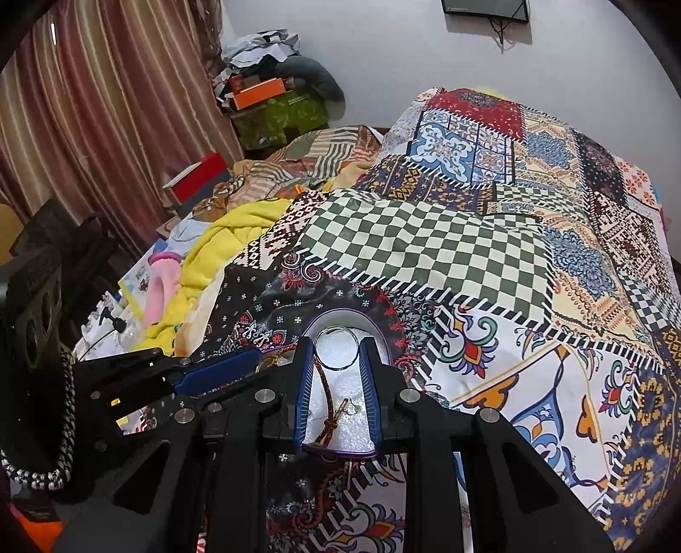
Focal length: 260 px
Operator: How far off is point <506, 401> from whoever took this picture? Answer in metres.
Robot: 0.135 metres
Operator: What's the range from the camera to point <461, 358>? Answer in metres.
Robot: 0.165 metres
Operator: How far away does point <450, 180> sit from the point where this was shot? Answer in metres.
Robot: 0.403 metres
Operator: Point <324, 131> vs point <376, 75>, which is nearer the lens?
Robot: Point <324, 131>
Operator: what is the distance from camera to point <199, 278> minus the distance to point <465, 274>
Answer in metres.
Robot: 0.199 metres
